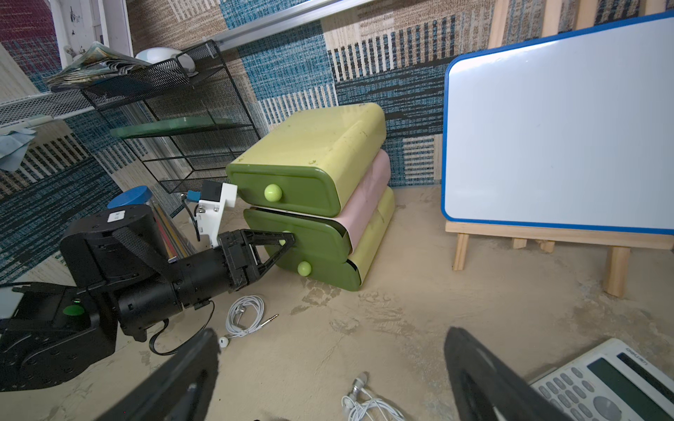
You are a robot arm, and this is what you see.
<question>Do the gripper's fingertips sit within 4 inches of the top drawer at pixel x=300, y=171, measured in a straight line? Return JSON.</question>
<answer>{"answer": false}</answer>
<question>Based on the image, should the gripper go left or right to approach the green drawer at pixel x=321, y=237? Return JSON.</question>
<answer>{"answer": "left"}</answer>
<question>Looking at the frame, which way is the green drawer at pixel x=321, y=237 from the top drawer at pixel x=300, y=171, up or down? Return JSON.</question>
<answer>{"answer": "down"}</answer>
